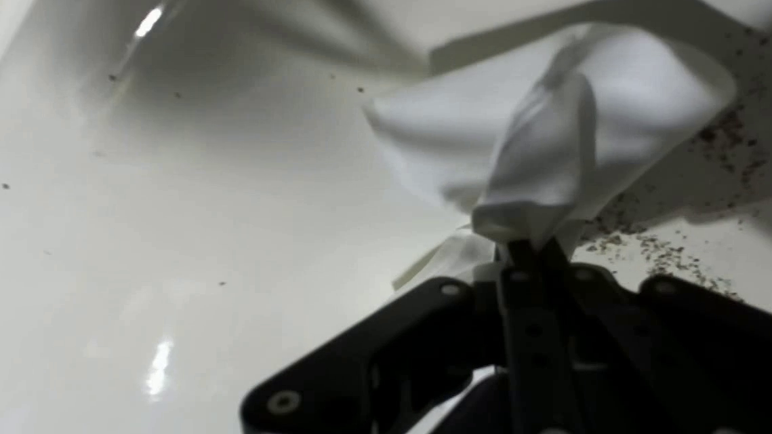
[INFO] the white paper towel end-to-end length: 95 mm
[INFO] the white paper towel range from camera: 131 mm
